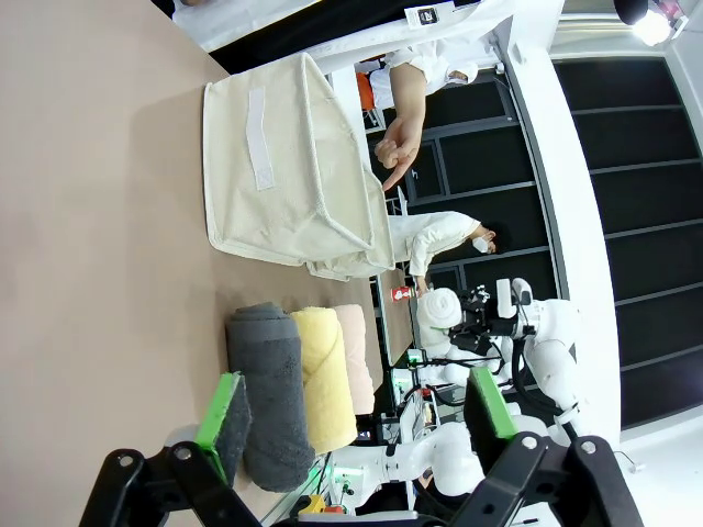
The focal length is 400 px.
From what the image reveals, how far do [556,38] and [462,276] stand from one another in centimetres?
321.5

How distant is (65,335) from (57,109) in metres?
0.168

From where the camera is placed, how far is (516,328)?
0.777 metres

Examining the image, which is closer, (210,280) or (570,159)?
(210,280)

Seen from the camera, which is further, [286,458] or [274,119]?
[274,119]

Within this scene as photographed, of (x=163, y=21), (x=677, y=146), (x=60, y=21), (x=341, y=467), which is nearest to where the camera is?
(x=60, y=21)

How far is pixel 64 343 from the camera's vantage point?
0.216 metres

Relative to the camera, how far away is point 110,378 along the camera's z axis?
25.2 cm

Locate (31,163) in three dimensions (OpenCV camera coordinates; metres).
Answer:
(-0.218, -0.073, 0.202)

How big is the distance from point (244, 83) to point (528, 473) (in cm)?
48.2

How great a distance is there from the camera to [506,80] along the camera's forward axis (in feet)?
14.010

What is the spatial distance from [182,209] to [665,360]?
514.8cm

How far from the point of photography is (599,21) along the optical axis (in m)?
3.418

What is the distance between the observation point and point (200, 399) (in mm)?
355

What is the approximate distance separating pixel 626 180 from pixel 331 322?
4.652 m

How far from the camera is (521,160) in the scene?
426.7 cm

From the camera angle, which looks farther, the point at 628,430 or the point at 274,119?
the point at 628,430

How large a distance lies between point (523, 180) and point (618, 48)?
2.272 meters

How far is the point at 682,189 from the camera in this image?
3508mm

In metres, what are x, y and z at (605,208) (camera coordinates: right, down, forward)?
(2.902, -0.701, 3.826)

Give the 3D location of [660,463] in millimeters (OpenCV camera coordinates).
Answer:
(3008, 1880, 2646)

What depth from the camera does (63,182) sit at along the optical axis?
23.2cm

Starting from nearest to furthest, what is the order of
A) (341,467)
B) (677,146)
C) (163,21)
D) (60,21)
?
(60,21)
(163,21)
(341,467)
(677,146)
